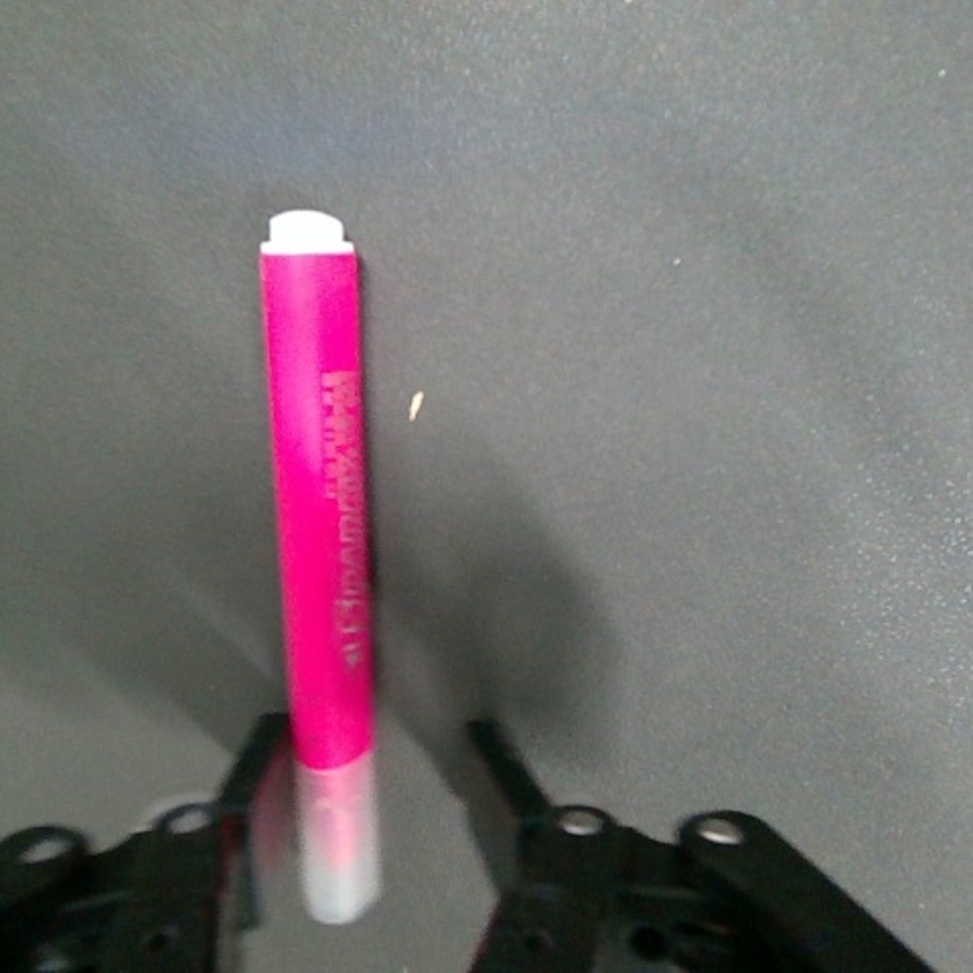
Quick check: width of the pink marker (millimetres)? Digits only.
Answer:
15
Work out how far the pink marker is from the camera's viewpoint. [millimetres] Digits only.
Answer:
122
